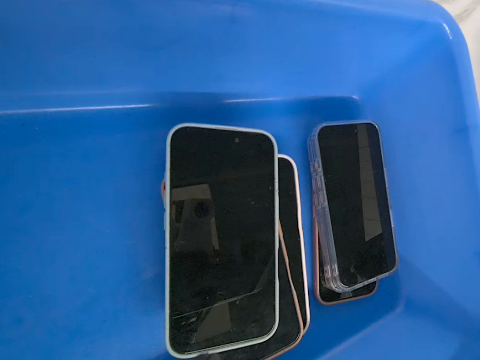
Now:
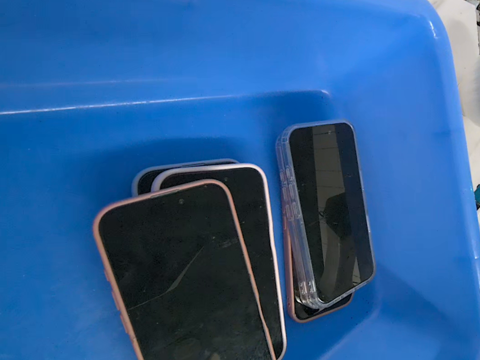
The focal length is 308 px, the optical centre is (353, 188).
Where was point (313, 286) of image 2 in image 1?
[336, 270]
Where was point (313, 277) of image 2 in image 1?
[337, 261]
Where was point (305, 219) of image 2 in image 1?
[330, 207]
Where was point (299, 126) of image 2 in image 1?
[327, 124]
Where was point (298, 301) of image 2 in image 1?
[323, 284]
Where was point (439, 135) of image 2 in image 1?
[456, 130]
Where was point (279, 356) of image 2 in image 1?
[303, 327]
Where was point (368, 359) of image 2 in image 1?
[392, 347]
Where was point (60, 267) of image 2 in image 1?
[134, 236]
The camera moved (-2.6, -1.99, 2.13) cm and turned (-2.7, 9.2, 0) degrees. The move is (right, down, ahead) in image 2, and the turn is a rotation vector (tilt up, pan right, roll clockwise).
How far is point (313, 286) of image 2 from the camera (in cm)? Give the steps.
Same point in image 1: (336, 270)
Lens distortion: small, but non-square pixels can throw off triangulation
Depth ≈ 26.3 cm
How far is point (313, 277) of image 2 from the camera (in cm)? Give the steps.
Same point in image 1: (337, 261)
Lens distortion: small, but non-square pixels can throw off triangulation
Depth ≈ 26.3 cm
